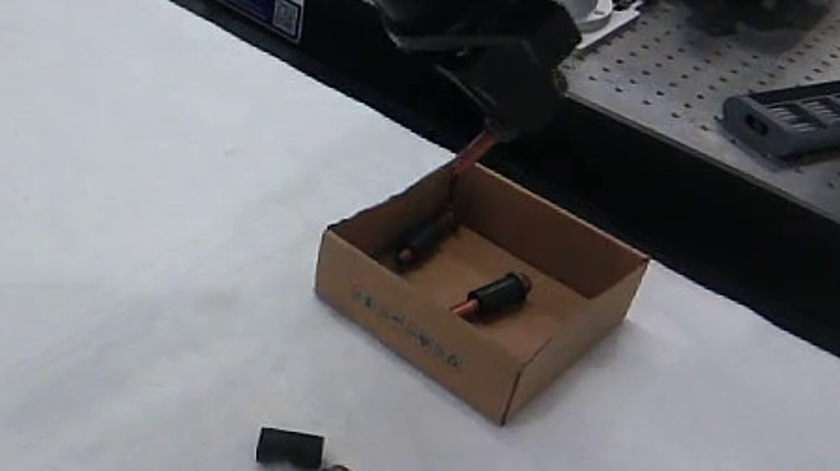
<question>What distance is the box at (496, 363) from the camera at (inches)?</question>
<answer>19.8in</answer>
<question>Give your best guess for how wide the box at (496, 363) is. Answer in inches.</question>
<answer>6.3in</answer>
